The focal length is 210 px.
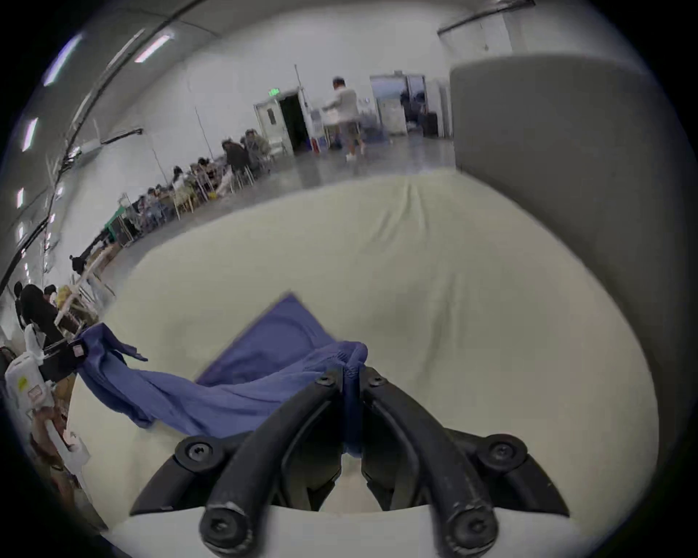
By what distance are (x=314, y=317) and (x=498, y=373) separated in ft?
0.895

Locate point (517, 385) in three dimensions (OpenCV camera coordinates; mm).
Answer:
(204, 129, 173)

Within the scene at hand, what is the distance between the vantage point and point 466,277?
0.306m

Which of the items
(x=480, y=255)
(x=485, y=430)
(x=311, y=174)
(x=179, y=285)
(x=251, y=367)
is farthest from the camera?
(x=311, y=174)

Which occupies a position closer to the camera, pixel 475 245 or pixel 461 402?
pixel 461 402

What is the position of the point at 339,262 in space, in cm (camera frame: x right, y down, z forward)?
(-1.9, -3.2, 39.8)

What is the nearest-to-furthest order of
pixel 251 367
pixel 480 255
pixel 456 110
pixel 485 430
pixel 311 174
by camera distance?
pixel 485 430 < pixel 251 367 < pixel 480 255 < pixel 456 110 < pixel 311 174

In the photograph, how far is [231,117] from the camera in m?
4.304

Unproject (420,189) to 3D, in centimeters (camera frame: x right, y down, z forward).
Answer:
(21.6, -27.3, 56.7)

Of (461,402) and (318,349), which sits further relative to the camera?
(318,349)

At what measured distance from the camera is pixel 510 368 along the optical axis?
190 mm

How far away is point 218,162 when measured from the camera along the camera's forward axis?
3.378m

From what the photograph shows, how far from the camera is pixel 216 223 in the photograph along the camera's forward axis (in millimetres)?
772

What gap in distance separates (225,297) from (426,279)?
1.326 ft

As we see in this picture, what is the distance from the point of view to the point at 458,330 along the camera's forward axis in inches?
9.76

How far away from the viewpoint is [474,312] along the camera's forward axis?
0.258 meters

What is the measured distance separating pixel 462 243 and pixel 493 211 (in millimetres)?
180

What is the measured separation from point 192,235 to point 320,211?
26.41 inches

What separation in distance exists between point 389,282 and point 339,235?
19.0 cm

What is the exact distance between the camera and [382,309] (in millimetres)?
301

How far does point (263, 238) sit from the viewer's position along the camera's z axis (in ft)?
1.778

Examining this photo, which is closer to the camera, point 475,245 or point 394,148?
point 475,245

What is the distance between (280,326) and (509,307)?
36.0cm
